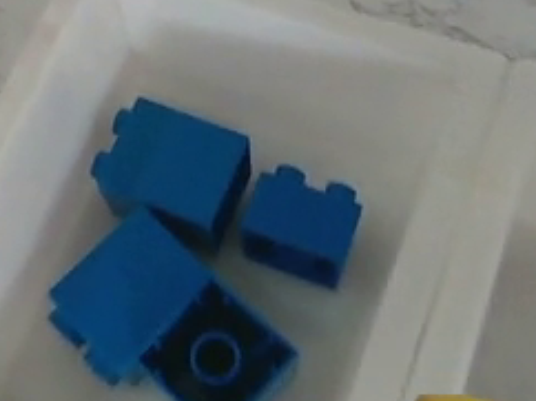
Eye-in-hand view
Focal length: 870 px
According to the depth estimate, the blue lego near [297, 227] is 252 millimeters from the camera.
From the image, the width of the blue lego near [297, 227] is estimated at 31 millimeters.
